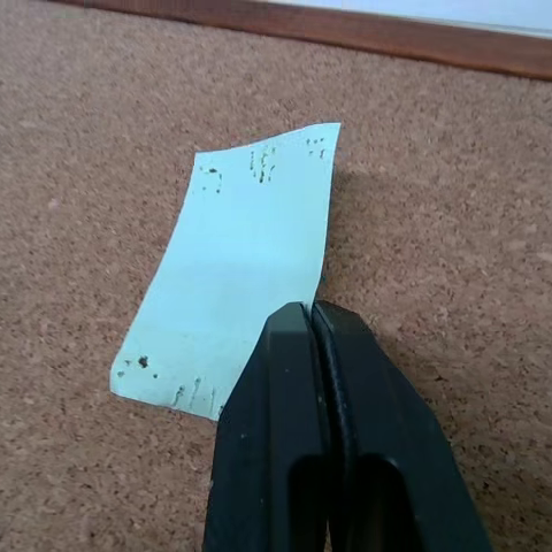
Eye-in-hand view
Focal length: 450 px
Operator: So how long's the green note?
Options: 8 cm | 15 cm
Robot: 8 cm
